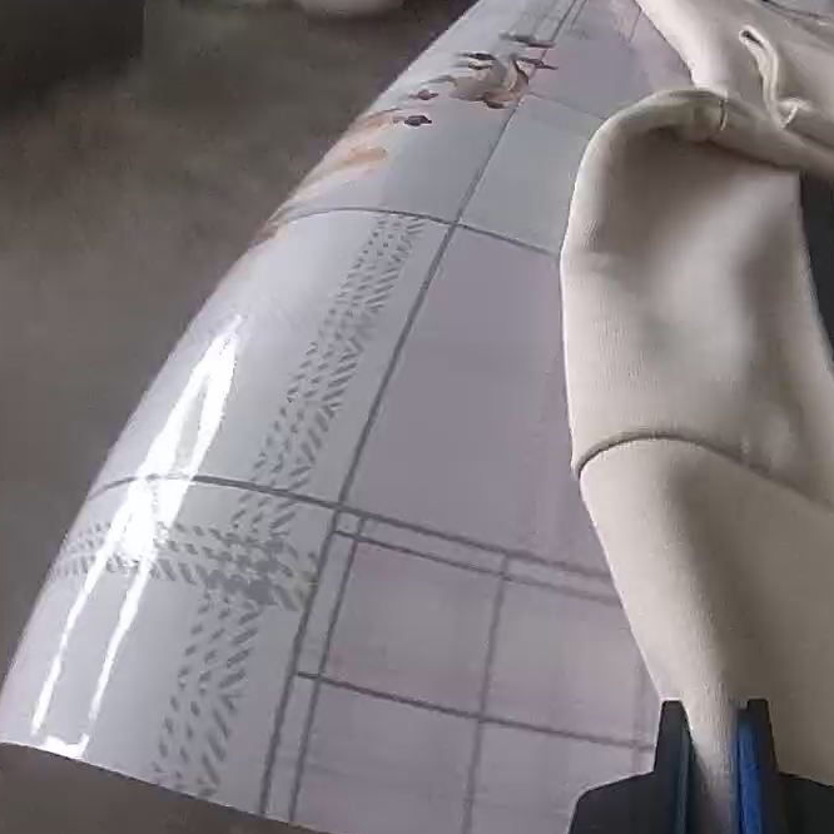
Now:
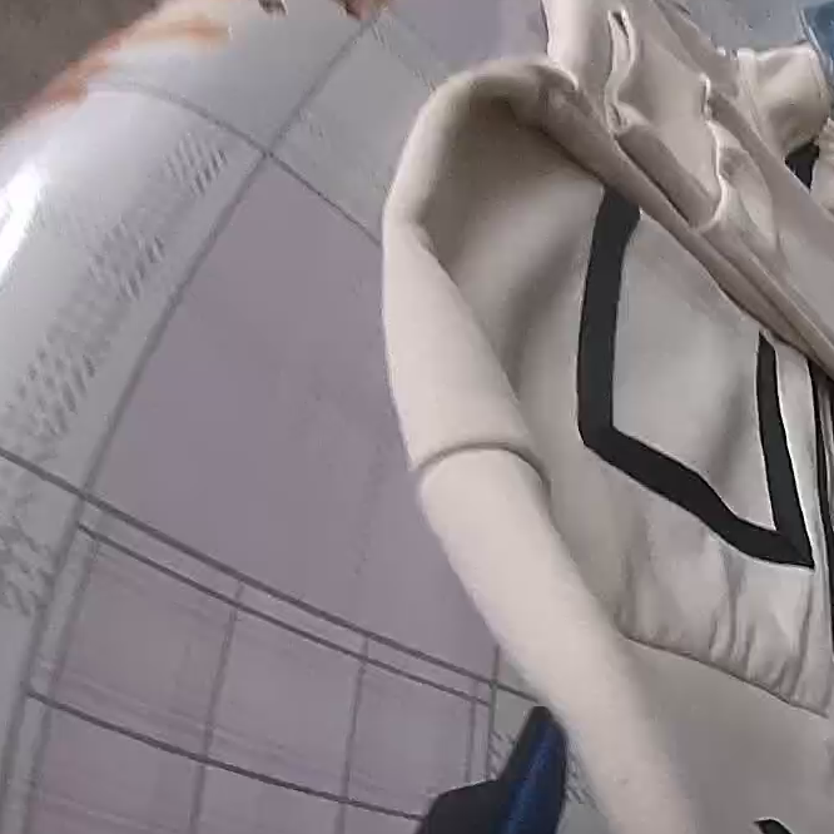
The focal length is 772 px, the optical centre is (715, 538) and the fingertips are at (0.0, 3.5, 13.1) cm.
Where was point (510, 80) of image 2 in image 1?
[658, 110]
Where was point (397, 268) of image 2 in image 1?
[574, 291]
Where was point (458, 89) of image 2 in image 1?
[609, 132]
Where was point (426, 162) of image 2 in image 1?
[594, 197]
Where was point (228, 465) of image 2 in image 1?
[477, 462]
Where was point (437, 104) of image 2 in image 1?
[594, 149]
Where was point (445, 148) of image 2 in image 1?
[610, 181]
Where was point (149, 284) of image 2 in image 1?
[371, 341]
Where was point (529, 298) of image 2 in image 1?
[756, 276]
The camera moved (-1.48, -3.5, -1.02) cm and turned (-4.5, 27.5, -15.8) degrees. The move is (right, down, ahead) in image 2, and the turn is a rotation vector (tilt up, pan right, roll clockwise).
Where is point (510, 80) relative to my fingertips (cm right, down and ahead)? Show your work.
In image 1: (658, 110)
Lens distortion: too large to triangulate
Depth ≈ 20.9 cm
Right of the camera ≈ -6.6 cm
Down from the camera ≈ -14.6 cm
Offset = (right, down, depth) − fingertips = (-6.6, -14.6, 20.9) − (0.0, 3.5, 13.1) = (-6.6, -18.1, 7.8) cm
Between the fingers? no
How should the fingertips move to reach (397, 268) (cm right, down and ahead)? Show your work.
In image 1: (574, 291)
Lens distortion: significant, but it mostly cancels in the depth
With the camera's turn undone = (574, 291) rotated by (4.5, -27.5, 15.8) degrees = (220, 63)
Parallax in y = 63 − 268 = -205 px
Pixels from centre = 63 − 538 = -475 px
Depth = (focal length × move down − pixels from centre × move ahead) ÷ parallax = (772 × (-3.5) − (-475) × (-1.02)) ÷ (-205) = (-2702 − 484.5) ÷ (-205) = -3186.5 ÷ (-205) = 15.5 cm
Right of the camera ≈ -7.1 cm
Down from the camera ≈ -6.1 cm
Offset = (right, down, depth) − fingertips = (-7.1, -6.1, 15.5) − (0.0, 3.5, 13.1) = (-7.1, -9.6, 2.4) cm
Between the fingers? no
